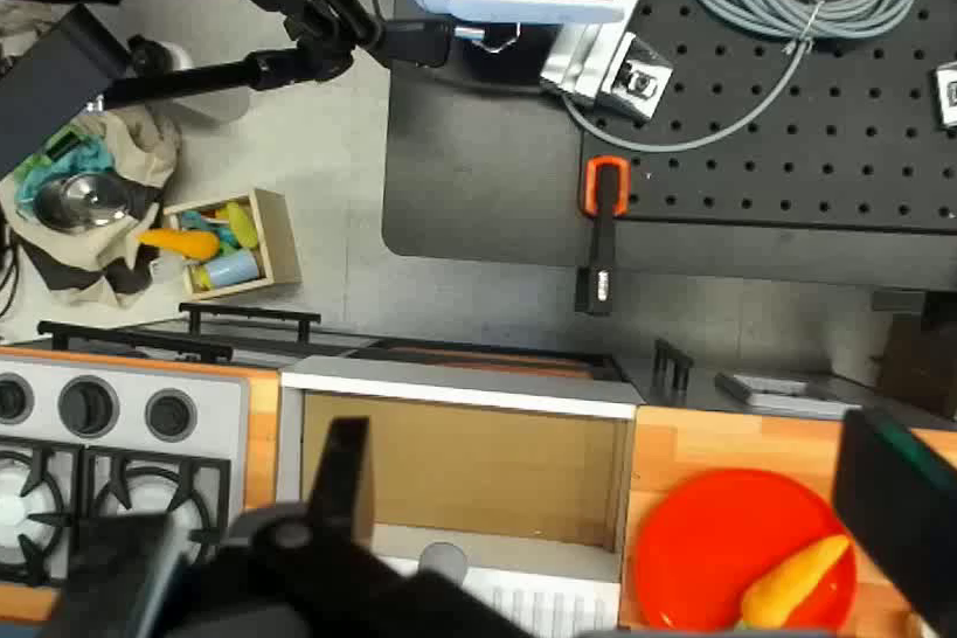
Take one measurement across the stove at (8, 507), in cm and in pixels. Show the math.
Physical span ≈ 14.1 cm
Opposite edges: (1, 581), (16, 439)
Span in the image = sqrt((16 - 1)^2 + (581 - 439)^2) = 143 px
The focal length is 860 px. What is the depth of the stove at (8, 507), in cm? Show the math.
Distance = focal length * physical span / span in the image = 860 * 14.1 / 143 = 84.8 cm
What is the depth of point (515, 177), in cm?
76.1
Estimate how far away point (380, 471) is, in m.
0.885
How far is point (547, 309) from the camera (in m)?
1.338
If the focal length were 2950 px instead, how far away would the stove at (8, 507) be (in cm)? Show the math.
Distance = focal length * physical span / span in the image = 2950 * 14.1 / 143 = 290.9 cm
